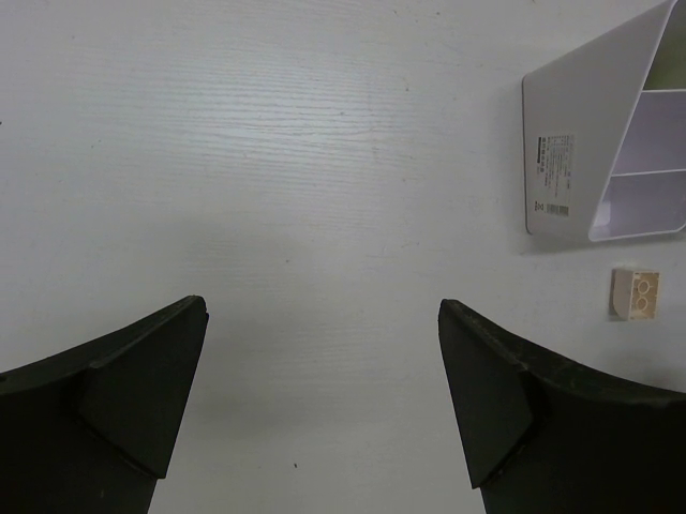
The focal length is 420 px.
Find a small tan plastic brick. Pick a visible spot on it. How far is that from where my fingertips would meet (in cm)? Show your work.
Where the fingertips would meet: pixel (319, 308), depth ≈ 14.9 cm
Small tan plastic brick: pixel (635, 291), depth ≈ 39.1 cm
Ahead = object depth - fingertip depth = 39.1 - 14.9 = 24.2 cm
Right of the fingertips ≈ 28.7 cm
Down from the fingertips ≈ 1.2 cm
Distance = √(ahead² + right² + down²) = √(24.2² + 28.7² + 1.2²) = 37.6 cm
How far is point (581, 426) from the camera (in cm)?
6.2
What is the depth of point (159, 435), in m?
0.113
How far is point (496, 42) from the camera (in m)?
0.354
